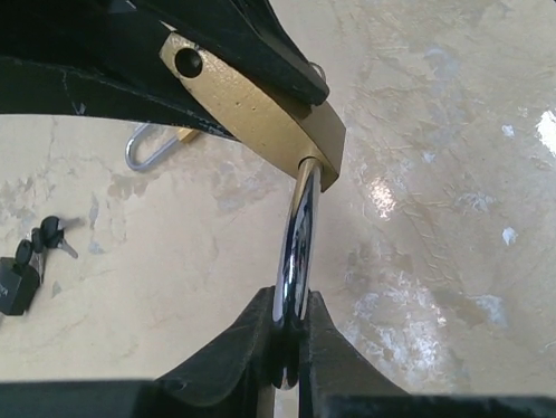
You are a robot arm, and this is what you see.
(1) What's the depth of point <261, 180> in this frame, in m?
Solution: Around 0.372 m
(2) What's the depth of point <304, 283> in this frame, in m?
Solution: Around 0.119 m
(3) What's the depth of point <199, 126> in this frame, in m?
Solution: Around 0.146 m
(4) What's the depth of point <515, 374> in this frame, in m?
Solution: Around 0.240 m
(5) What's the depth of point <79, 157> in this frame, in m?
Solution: Around 0.519 m
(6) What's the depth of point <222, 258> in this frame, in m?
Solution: Around 0.375 m
